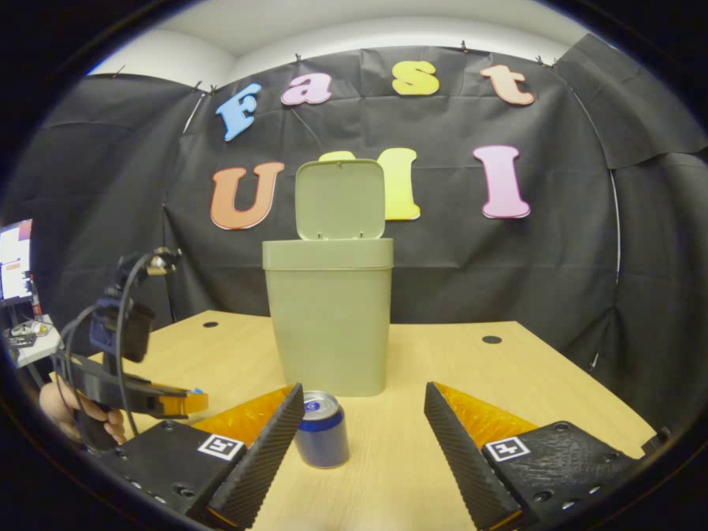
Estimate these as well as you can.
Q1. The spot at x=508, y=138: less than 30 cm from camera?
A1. no

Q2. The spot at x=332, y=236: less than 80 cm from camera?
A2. yes

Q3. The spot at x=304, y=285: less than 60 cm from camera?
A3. yes

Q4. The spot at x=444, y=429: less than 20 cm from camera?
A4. yes

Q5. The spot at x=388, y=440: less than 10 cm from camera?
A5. no

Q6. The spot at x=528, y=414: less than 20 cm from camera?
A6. no

